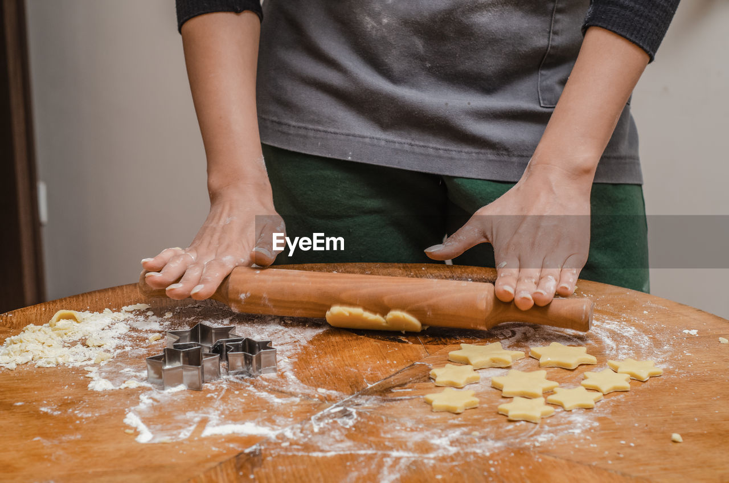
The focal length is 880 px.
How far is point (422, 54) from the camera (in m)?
0.949
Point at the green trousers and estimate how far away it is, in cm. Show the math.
Pixel: (432, 215)
Opposite edges: (275, 197), (645, 241)
Size in the image = sqrt((645 - 275)^2 + (241 - 197)^2) = 373 px
True size ≈ 41.7 cm
Depth = focal length * true size / size in the image = 880 * 41.7 / 373 = 98.4 cm
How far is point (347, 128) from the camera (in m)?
0.948
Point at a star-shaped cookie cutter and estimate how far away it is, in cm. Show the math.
Pixel: (203, 335)
Opposite edges: (167, 338), (242, 337)
Size in the image = sqrt((242 - 167)^2 + (338 - 337)^2) = 75 px
True size ≈ 6.3 cm
Depth = focal length * true size / size in the image = 880 * 6.3 / 75 = 73.9 cm
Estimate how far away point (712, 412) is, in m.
0.618
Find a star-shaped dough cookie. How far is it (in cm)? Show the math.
Pixel: (484, 355)
Opposite edges: (448, 355), (523, 356)
Size in the image = sqrt((523 - 448)^2 + (356 - 355)^2) = 75 px
True size ≈ 6.0 cm
Depth = focal length * true size / size in the image = 880 * 6.0 / 75 = 70.4 cm
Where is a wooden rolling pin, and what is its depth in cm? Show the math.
Pixel: (383, 300)
Opposite edges: (139, 282), (591, 314)
Size in the image = sqrt((591 - 139)^2 + (314 - 282)^2) = 453 px
True size ≈ 39.5 cm
Depth = focal length * true size / size in the image = 880 * 39.5 / 453 = 76.7 cm
